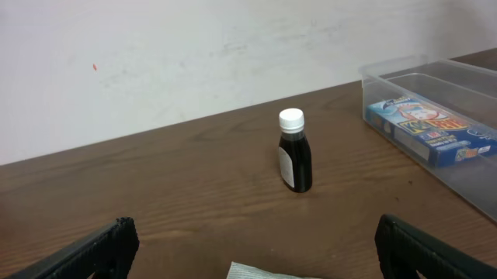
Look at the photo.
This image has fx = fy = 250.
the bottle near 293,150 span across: 0.039 m
